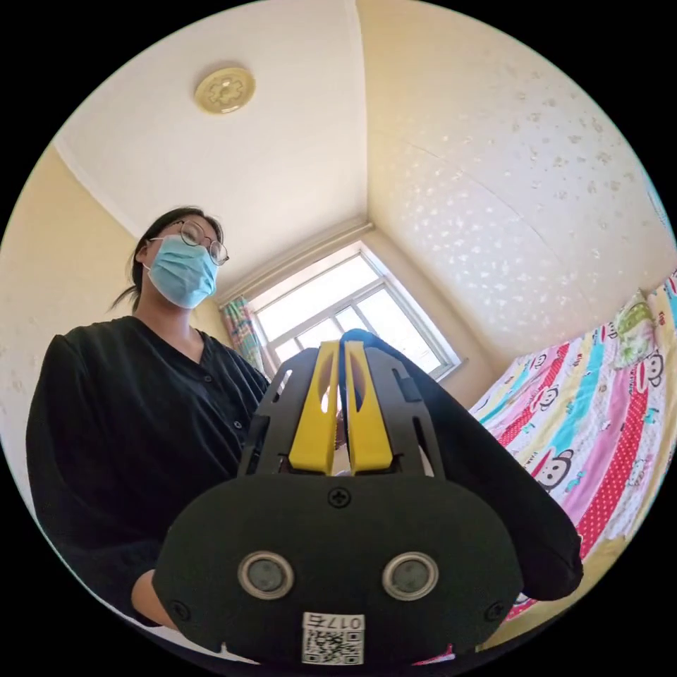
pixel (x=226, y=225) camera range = 156.0 cm
